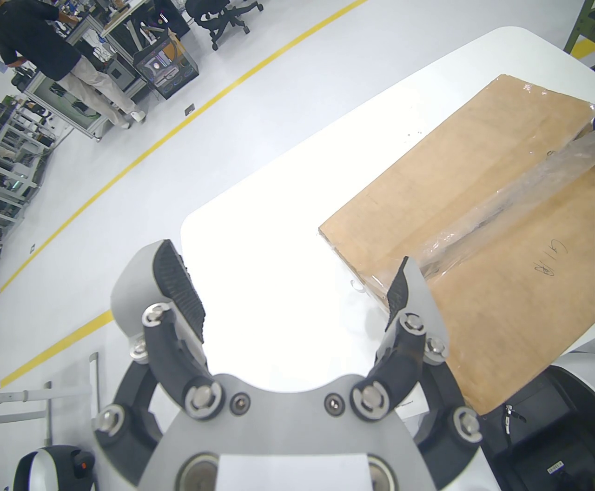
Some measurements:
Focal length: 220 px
For the log: distance between point <521, 359> and point <115, 328>?
A) 1.26 meters
B) 5.17 meters
C) 2.01 meters
D) 3.23 meters
C) 2.01 meters
Depth ordering question: point <381, 77> in front of point <176, 56> relative to the camera?
A) Yes
B) No
A) Yes
Report the depth value at point <446, 91>.
A) 0.26 meters
B) 0.15 meters
C) 0.08 meters
D) 0.45 meters
D) 0.45 meters
